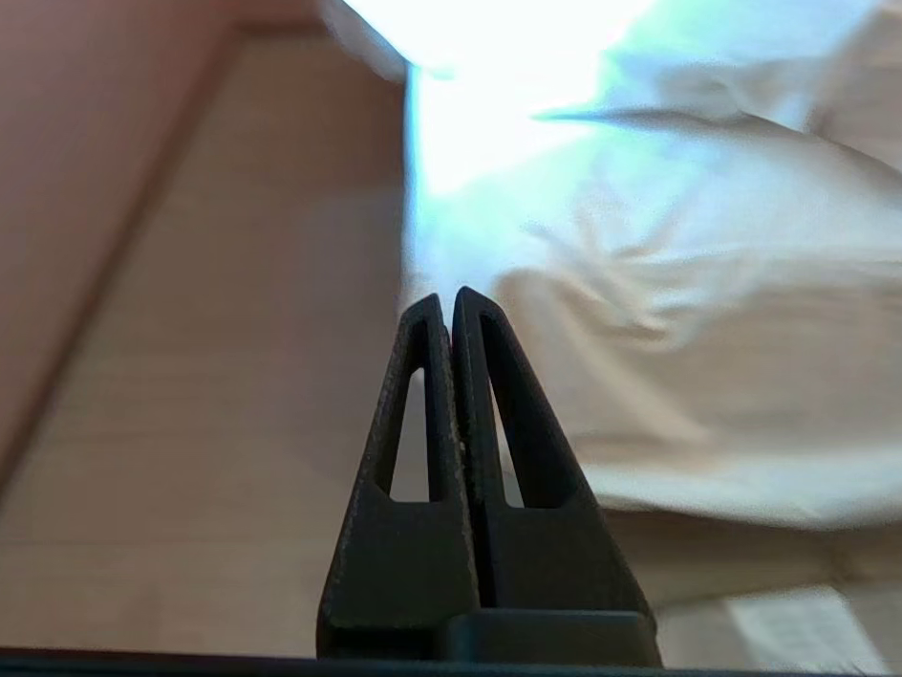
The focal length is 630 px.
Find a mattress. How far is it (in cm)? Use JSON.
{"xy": [751, 300], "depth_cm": 46.6}
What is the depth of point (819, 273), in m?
0.455
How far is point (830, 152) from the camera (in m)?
0.485
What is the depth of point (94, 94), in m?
1.330
